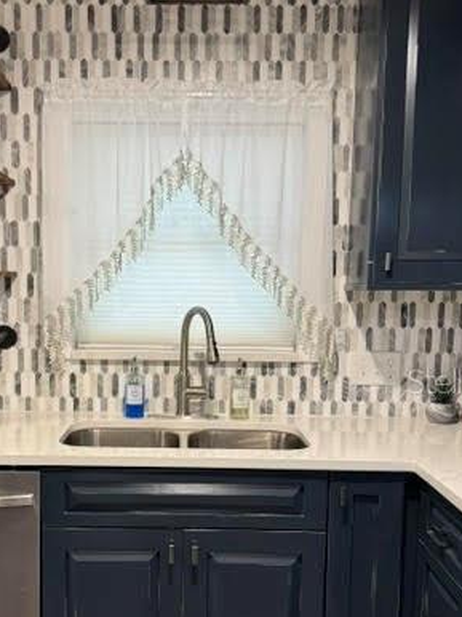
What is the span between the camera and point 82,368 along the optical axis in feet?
9.12

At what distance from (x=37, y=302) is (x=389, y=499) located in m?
1.42

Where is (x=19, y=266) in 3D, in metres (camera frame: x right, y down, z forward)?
(-0.77, -0.16, 2.77)

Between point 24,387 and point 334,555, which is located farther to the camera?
point 24,387

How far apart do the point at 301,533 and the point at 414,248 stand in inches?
37.9

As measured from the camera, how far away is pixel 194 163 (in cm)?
276

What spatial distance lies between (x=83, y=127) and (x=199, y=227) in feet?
1.77

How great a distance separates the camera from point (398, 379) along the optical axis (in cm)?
285

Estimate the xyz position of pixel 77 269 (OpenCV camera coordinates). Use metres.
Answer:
(-0.55, -0.14, 2.75)

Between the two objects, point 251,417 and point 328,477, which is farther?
point 251,417

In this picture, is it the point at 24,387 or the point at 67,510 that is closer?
the point at 67,510

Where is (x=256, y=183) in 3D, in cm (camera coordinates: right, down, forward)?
(9, -44, 277)

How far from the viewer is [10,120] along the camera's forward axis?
276 cm

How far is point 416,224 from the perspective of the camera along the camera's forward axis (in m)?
2.48

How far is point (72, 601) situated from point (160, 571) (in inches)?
10.9

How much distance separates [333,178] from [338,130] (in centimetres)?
17

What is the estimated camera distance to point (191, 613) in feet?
7.16

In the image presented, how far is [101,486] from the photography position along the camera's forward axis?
7.09ft

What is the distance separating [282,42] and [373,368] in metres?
1.20

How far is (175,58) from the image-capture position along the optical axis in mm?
2775

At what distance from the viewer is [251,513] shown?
7.19ft
